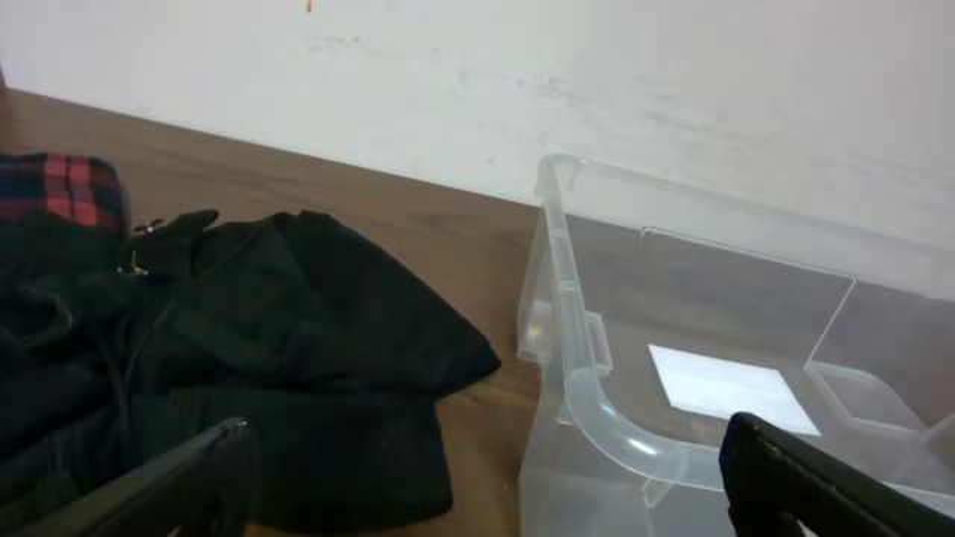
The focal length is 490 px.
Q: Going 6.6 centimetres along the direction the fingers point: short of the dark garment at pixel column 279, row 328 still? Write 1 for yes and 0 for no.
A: 1
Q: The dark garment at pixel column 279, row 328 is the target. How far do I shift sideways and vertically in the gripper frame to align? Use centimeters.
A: left by 10.0 centimetres; down by 6.1 centimetres
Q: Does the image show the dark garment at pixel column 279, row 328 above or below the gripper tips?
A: above
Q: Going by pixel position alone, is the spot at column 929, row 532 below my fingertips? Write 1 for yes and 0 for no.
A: 1
